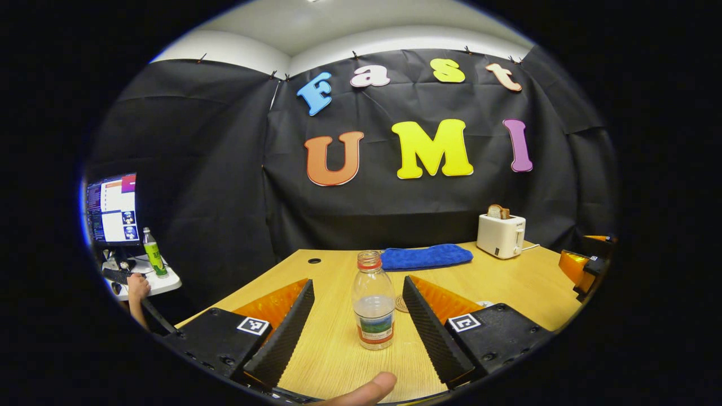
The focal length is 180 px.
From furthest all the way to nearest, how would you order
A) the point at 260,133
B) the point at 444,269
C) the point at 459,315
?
the point at 260,133
the point at 444,269
the point at 459,315

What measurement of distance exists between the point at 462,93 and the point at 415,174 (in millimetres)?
571

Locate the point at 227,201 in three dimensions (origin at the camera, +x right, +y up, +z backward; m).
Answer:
(-0.588, 0.030, -0.644)

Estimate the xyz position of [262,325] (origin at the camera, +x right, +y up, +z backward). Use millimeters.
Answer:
(-50, -69, -63)

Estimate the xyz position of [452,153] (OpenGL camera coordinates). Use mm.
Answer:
(387, 256, -653)

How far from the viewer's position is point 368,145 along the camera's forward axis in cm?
73.7

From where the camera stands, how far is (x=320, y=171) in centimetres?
78.9

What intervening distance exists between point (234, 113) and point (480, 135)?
1189 millimetres

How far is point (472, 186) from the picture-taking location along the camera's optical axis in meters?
0.638

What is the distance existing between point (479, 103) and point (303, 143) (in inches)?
35.90

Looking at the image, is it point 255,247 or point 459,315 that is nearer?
point 459,315

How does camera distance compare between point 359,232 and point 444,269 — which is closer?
point 444,269

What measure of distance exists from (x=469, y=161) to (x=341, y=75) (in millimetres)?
859

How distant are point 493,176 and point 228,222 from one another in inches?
46.22

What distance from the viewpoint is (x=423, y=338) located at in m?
0.083

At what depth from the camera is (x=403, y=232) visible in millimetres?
718

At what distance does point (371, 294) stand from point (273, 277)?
444mm

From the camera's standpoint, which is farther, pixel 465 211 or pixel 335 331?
pixel 465 211

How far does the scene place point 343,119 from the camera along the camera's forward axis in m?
0.774

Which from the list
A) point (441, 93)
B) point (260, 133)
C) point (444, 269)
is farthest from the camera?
point (260, 133)

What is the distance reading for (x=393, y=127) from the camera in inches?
27.53

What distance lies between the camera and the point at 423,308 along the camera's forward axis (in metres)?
0.095

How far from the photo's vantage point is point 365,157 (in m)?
0.742
